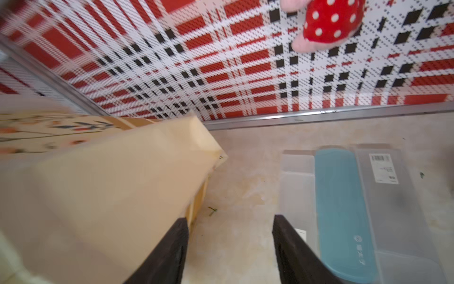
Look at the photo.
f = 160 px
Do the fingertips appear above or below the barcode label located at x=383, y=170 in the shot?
below
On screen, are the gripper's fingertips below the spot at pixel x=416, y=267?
no
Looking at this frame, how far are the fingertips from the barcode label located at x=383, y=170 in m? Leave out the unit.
0.353
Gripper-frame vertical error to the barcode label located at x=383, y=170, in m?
0.093 down
